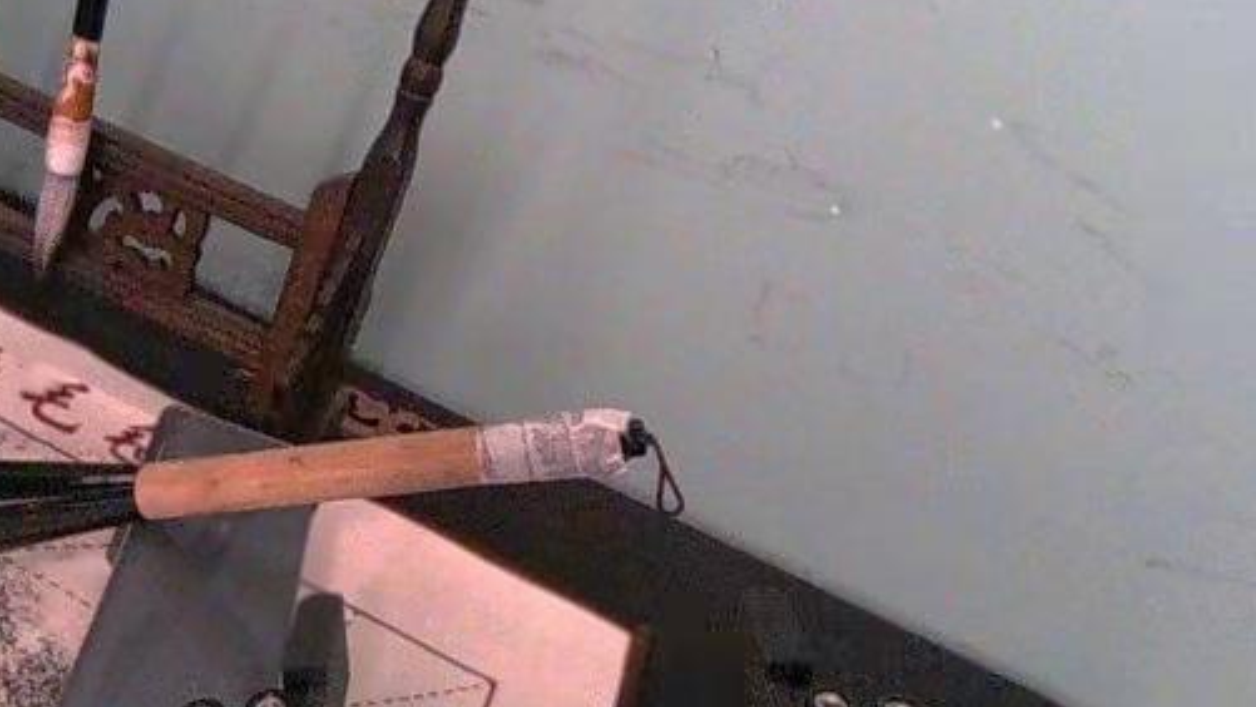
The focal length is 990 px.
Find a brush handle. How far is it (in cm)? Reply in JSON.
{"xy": [580, 442], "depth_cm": 21.2}
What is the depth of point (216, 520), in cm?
24.8
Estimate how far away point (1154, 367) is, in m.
0.37
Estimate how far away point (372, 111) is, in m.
0.42
